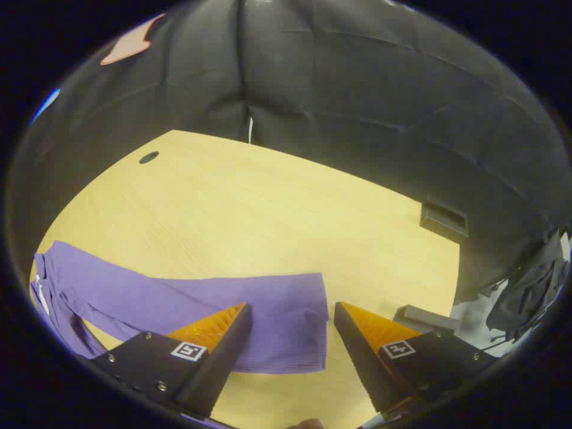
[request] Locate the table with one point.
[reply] 245,202
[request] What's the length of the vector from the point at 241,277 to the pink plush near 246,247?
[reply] There isn't a pink plush in this view.
